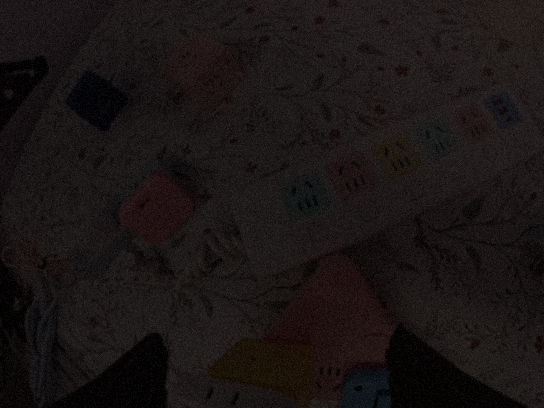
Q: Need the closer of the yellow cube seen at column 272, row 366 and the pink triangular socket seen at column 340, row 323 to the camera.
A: The yellow cube, it seems.
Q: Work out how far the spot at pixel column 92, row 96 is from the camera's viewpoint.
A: 30.8 cm from the camera.
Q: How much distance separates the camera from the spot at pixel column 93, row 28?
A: About 51.4 cm from the camera.
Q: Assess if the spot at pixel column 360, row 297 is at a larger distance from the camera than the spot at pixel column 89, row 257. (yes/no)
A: no
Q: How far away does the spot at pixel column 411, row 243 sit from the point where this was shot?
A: It's 22.8 cm away.
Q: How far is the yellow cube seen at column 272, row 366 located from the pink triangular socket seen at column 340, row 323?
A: That's roughly 5.9 cm.
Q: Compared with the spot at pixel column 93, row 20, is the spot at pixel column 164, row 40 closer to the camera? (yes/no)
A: yes
